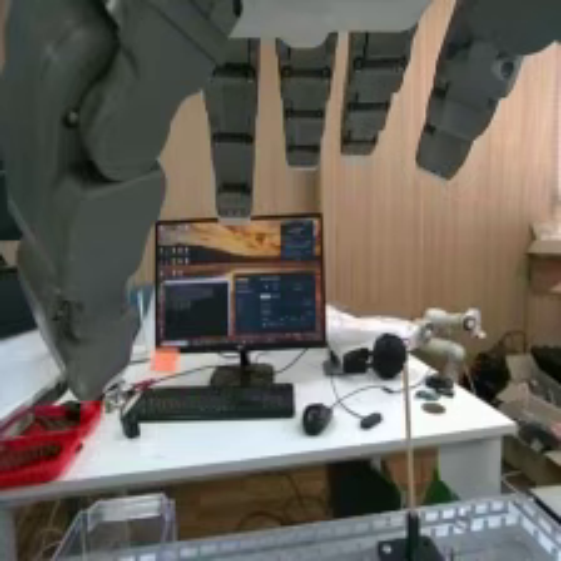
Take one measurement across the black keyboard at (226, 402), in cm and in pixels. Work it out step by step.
Physical span ~ 41.8 cm
Edge pixels: (136, 405), (293, 401)
Apparent span = sqrt((293 - 136)**2 + (405 - 401)**2) = 157 px
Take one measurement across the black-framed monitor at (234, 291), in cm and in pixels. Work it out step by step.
Physical span ~ 51.8 cm
Edge pixels: (156, 291), (324, 291)
Apparent span = 324 - 156 = 168 px
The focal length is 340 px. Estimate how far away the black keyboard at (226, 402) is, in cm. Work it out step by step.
Distance = focal length * physical span / apparent span = 340 * 41.8 / 157 = 90.5 cm
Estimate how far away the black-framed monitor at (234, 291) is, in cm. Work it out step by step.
Distance = focal length * physical span / apparent span = 340 * 51.8 / 168 = 104.8 cm
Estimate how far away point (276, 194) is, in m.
2.617
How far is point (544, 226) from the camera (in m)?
2.779
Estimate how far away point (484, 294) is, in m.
2.798
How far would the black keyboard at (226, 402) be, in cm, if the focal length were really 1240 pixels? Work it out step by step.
Distance = focal length * physical span / apparent span = 1240 * 41.8 / 157 = 330.1 cm
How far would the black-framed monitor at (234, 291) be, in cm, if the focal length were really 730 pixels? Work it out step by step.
Distance = focal length * physical span / apparent span = 730 * 51.8 / 168 = 225.1 cm
